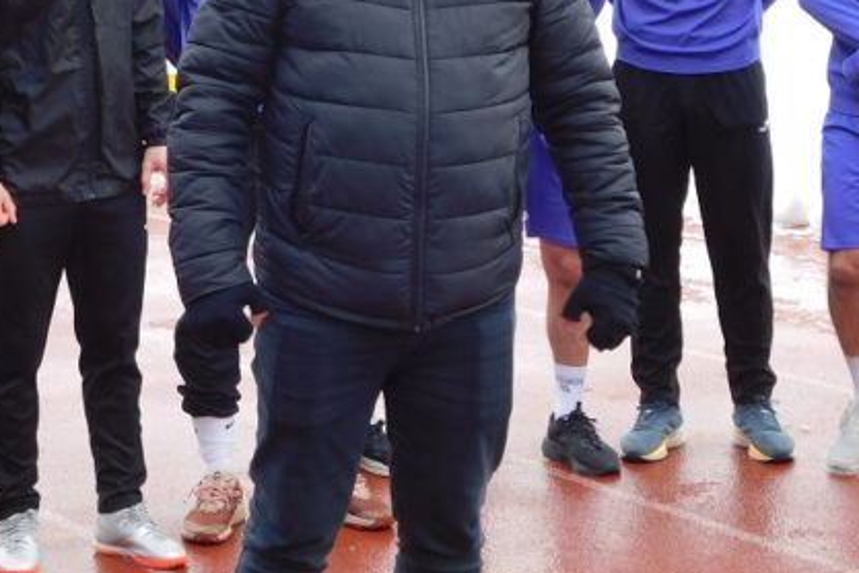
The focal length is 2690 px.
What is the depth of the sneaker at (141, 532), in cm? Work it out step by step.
Edges: (95, 529), (187, 559)
Physical span parallel to the image plane ≈ 21.8 cm
Apparent span = sqrt((187 - 95)^2 + (559 - 529)^2) = 97 px
Distance = focal length * physical span / apparent span = 2690 * 21.8 / 97 = 604.6 cm
